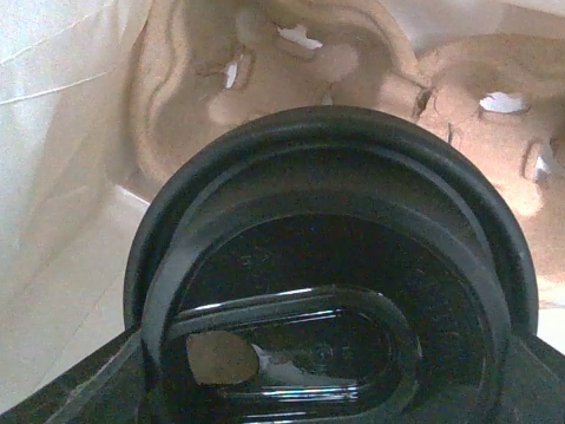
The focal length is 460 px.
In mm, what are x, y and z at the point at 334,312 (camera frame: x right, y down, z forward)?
(9, 18, 84)

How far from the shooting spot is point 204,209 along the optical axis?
8.5 cm

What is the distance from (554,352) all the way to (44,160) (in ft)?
0.72

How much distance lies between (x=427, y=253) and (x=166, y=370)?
5.2cm

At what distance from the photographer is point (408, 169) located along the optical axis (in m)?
0.09

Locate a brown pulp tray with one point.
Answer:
[529, 138]

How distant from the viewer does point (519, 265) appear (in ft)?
0.29

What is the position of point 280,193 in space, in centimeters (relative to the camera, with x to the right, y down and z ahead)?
(0.0, -0.3, 7.6)

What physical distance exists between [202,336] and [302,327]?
0.063 feet

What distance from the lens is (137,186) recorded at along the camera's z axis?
0.23m

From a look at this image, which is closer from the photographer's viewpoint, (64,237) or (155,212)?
(155,212)

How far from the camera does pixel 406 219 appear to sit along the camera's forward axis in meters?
0.07

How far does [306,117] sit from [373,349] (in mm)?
45

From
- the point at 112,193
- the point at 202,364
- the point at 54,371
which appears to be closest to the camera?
the point at 202,364

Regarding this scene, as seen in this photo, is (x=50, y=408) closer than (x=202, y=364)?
Yes

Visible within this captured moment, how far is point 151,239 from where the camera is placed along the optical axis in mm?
96

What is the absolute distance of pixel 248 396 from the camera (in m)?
0.09

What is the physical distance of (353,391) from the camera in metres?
0.09
